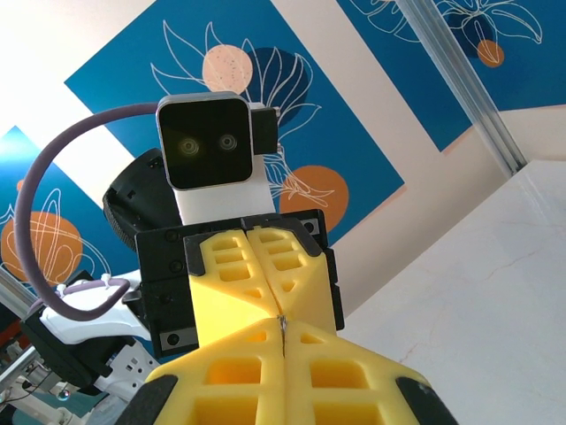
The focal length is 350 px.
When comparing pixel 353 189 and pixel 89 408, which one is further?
pixel 89 408

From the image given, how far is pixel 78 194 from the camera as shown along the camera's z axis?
701 millimetres

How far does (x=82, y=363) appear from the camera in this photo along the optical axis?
16.66 inches

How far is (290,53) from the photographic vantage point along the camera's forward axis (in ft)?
2.328

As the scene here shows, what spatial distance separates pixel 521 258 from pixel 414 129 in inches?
13.68

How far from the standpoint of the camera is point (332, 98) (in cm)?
73.9

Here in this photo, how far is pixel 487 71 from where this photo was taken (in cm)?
70.6

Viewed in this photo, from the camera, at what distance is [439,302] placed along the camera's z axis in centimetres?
62.4

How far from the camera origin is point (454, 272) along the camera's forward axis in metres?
0.658

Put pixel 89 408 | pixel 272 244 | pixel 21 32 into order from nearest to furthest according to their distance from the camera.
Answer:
pixel 272 244, pixel 21 32, pixel 89 408

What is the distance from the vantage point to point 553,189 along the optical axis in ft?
2.137

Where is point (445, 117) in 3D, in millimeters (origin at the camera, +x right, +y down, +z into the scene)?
(372, -215, 783)

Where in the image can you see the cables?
(87, 313)

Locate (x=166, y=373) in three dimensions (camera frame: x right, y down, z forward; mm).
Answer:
(-22, 30, 65)

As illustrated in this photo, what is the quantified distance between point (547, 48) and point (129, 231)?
0.689 meters

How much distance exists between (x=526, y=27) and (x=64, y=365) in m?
0.842

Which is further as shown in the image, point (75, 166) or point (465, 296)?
point (75, 166)

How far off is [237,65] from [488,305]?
2.066ft
